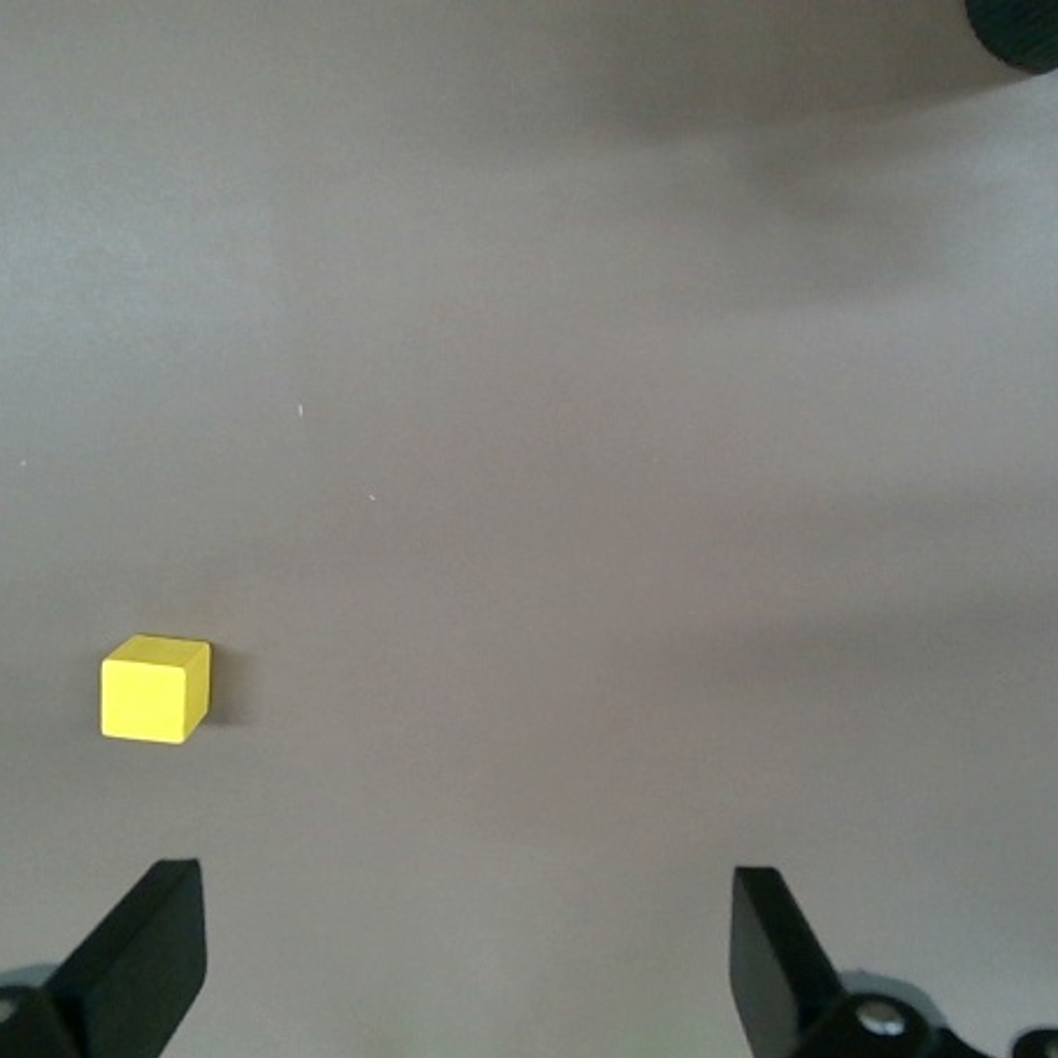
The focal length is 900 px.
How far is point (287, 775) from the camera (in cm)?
60.1
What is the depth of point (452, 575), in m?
0.570
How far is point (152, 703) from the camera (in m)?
0.532
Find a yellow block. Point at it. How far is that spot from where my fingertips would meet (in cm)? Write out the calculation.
Where the fingertips would meet: pixel (476, 889), depth ≈ 16.4 cm
Yellow block: pixel (154, 675), depth ≈ 52.9 cm
Forward = object depth - fingertip depth = 52.9 - 16.4 = 36.5 cm
Right of the fingertips ≈ -21.4 cm
Down from the fingertips ≈ 0.7 cm
Distance = sqrt(forward^2 + right^2 + down^2) = sqrt(36.5^2 + (-21.4)^2 + 0.7^2) = 42.3 cm
